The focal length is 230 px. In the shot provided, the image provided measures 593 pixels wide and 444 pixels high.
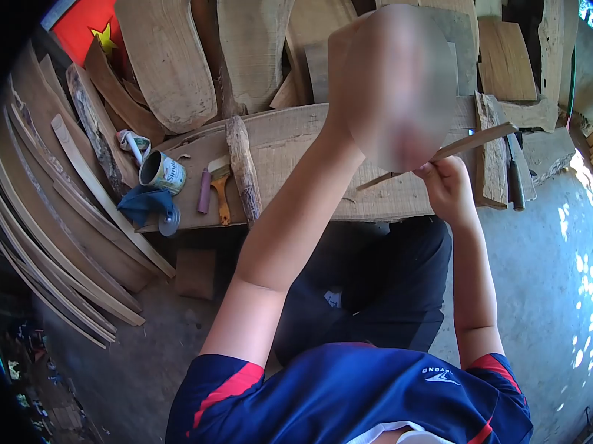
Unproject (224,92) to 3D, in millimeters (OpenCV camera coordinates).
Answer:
(-240, -415, 621)

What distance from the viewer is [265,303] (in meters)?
0.254

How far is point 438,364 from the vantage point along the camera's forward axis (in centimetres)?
21.4

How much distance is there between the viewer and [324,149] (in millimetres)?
168

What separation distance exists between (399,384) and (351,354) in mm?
83

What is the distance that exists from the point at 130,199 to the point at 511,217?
1.363m

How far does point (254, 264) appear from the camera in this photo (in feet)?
0.833

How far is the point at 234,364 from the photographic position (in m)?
0.180

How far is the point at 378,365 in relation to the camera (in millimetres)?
234

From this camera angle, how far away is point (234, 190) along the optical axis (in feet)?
1.839

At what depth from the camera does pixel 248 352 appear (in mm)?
198

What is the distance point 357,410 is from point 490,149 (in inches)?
23.31

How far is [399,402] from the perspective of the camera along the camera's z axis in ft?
0.535

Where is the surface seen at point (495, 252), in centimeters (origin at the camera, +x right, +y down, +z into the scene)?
(73.9, 11.2, 60.6)

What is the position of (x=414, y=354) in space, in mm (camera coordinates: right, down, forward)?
(162, 189, 249)

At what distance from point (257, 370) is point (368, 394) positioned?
0.398 feet

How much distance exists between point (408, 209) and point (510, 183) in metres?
0.317
